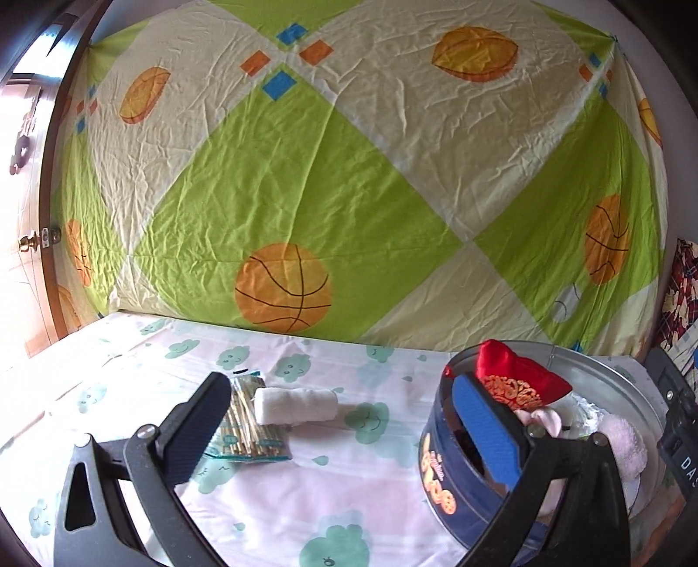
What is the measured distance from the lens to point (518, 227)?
307 mm

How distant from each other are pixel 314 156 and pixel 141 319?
1.507 feet

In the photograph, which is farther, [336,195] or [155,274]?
[155,274]

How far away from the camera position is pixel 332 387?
30.4cm

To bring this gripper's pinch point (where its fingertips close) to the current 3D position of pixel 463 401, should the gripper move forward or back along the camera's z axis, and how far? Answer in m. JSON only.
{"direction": "back", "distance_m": 0.034}

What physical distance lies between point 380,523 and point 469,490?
0.239 feet

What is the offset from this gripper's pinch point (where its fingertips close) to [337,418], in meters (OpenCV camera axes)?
(-0.004, 0.088, 0.123)

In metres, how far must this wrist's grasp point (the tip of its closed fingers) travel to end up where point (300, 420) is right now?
0.131

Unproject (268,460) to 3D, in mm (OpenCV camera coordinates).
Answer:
(-61, 138, 191)

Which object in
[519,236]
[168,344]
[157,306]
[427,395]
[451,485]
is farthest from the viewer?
[157,306]

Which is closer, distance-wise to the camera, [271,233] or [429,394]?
[429,394]

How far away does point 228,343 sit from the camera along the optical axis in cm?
39.1

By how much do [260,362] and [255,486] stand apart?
19.7 centimetres

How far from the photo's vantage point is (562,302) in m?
0.325

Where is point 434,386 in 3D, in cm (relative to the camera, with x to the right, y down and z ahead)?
(11.6, 11.0, 30.5)

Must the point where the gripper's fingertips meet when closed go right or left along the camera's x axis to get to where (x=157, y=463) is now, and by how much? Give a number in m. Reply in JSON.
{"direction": "left", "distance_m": 0.051}

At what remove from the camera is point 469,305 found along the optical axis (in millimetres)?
364

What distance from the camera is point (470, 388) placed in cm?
9.2

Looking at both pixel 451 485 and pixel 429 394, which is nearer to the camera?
pixel 451 485

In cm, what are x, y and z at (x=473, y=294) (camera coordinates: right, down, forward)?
(19.4, -0.5, 35.7)

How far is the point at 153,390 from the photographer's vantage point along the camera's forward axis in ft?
0.834

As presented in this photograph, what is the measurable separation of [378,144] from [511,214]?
0.659ft

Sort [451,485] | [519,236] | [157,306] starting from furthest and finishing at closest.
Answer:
1. [157,306]
2. [519,236]
3. [451,485]

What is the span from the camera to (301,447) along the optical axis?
0.699ft

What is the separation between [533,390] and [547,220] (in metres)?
0.293

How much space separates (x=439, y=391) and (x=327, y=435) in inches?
4.48

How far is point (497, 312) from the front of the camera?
0.361 metres
